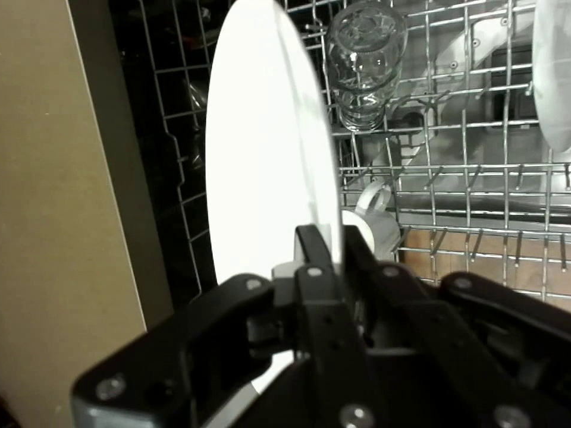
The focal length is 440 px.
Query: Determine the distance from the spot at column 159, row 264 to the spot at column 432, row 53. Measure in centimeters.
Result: 40.4 cm.
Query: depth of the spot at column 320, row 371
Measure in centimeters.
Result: 8.0 cm.
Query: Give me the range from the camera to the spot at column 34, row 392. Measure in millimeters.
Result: 643 mm.
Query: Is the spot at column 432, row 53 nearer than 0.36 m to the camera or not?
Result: No.
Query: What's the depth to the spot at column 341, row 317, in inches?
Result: 3.9 in.
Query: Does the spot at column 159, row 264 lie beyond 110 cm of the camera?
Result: No.
